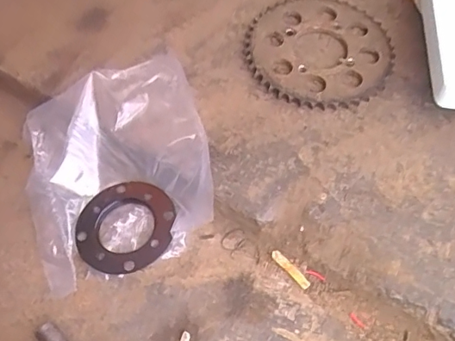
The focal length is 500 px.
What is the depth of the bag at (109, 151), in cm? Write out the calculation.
Endpoints: (101, 70), (163, 258)
True span ≈ 20.0 cm
Span in the image = √((163 − 101)² + (258 − 70)²) = 198 px
Depth = focal length × true span / span in the image = 500 × 20.0 / 198 = 50.5 cm
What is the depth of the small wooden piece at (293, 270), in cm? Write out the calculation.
Endpoints: (272, 251), (309, 287)
True span ≈ 5.0 cm
Span in the image = √((309 − 272)² + (287 − 251)²) = 52 px
Depth = focal length × true span / span in the image = 500 × 5.0 / 52 = 48.1 cm
